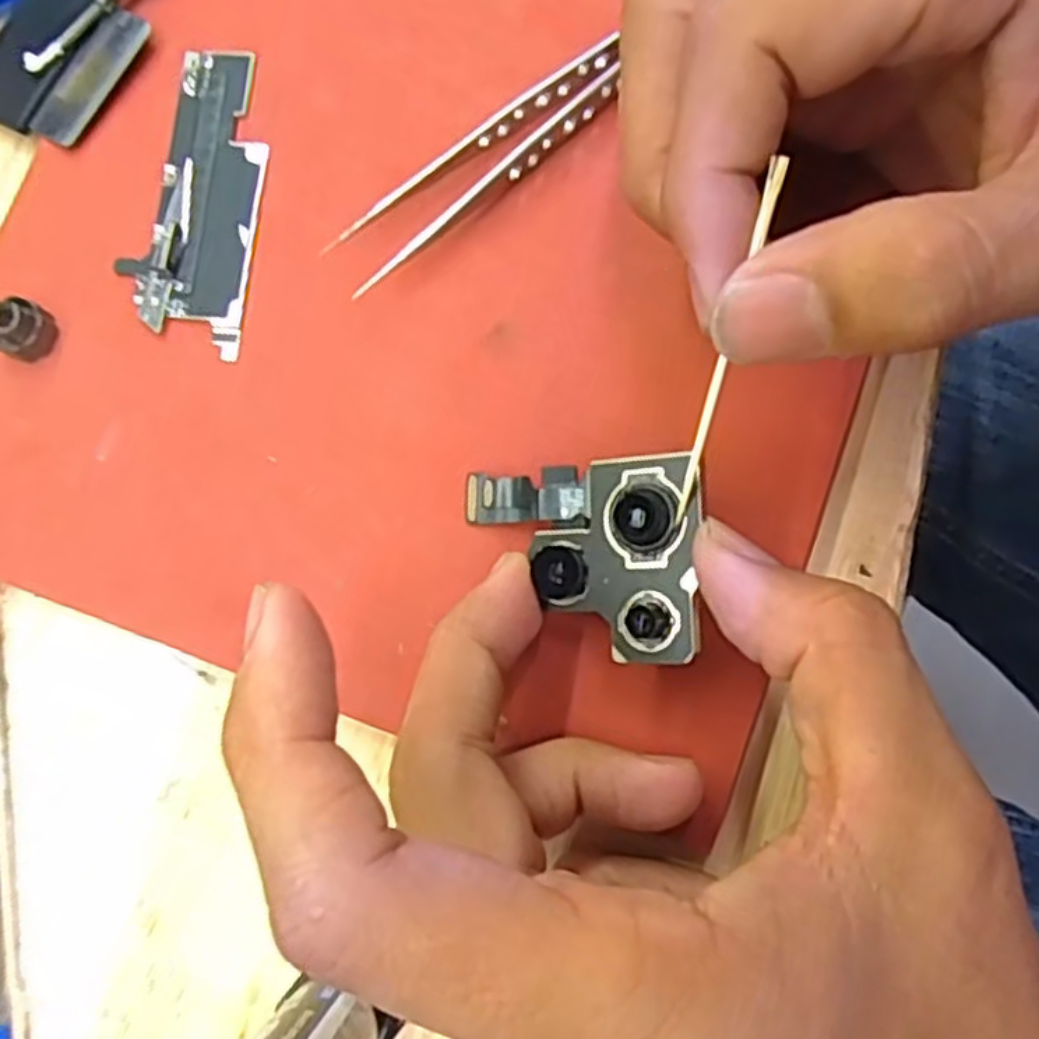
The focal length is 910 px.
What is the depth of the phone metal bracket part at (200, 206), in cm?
20.7
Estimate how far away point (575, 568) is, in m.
0.174
